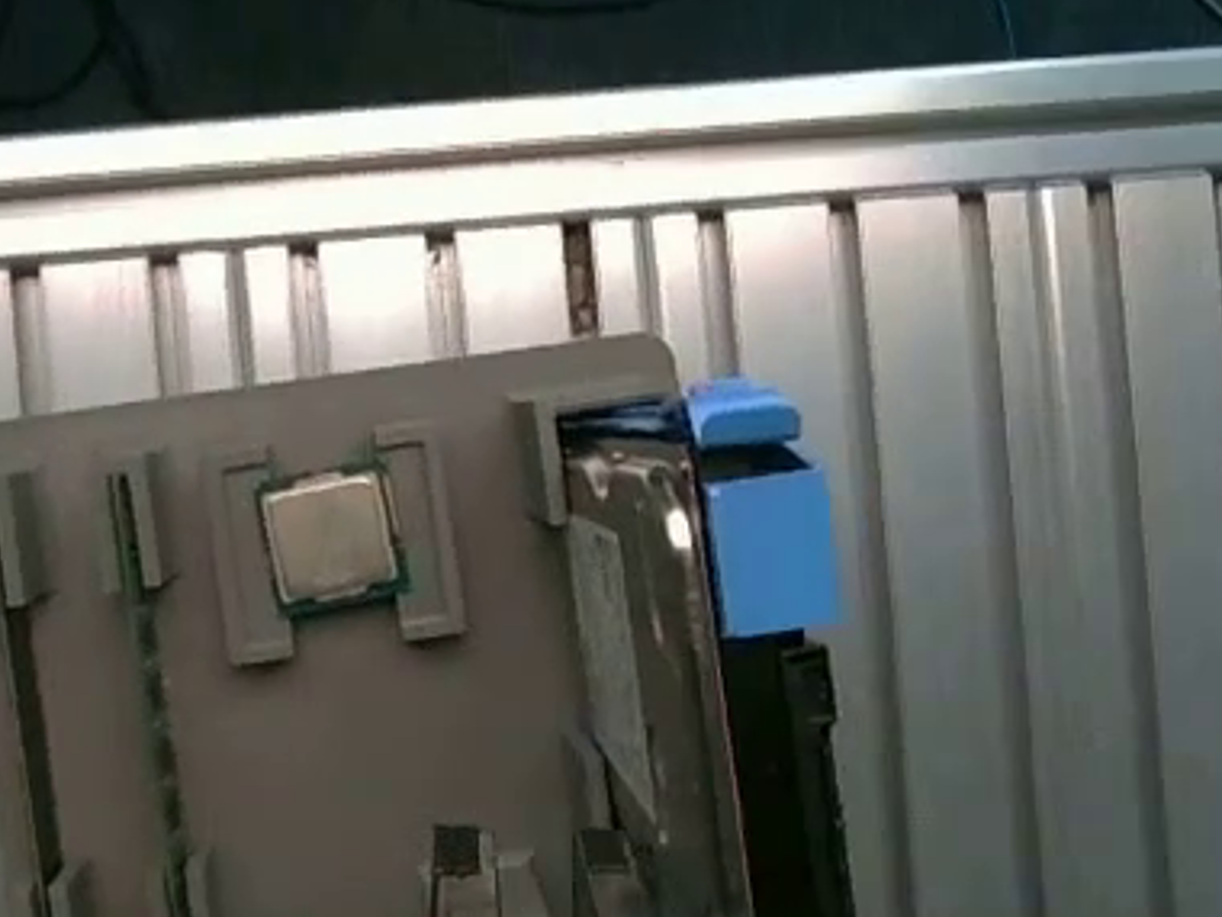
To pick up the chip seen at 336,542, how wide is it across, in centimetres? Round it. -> 3 cm
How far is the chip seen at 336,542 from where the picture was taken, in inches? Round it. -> 14 in
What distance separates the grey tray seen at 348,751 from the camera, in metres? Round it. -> 0.36 m
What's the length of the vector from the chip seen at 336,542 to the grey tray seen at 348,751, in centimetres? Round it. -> 6 cm
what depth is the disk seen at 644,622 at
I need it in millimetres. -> 249 mm
